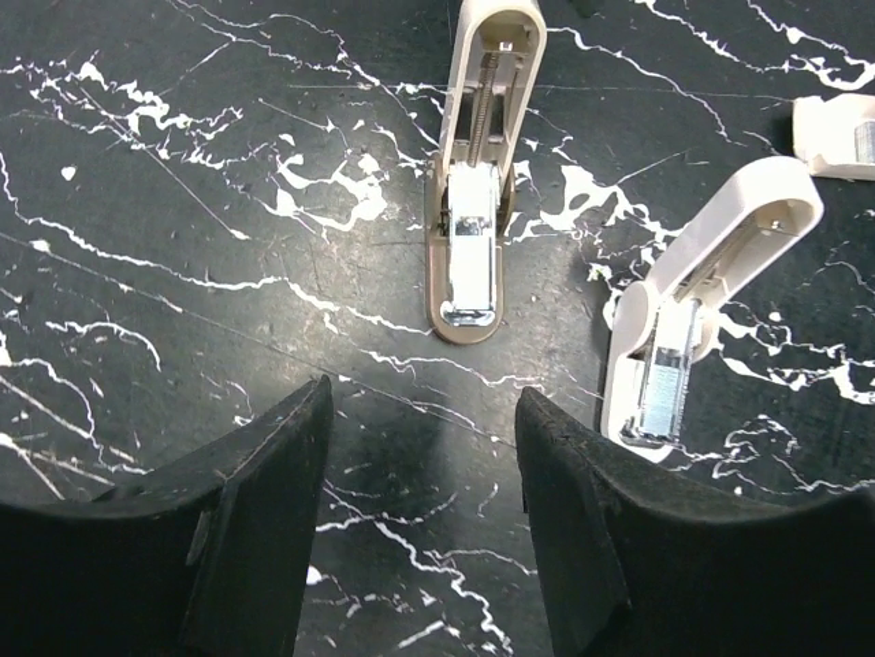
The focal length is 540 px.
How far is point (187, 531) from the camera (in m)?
0.064
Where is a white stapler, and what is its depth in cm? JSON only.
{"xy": [502, 33], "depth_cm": 13.8}
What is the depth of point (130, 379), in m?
0.182
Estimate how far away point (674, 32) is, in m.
0.220
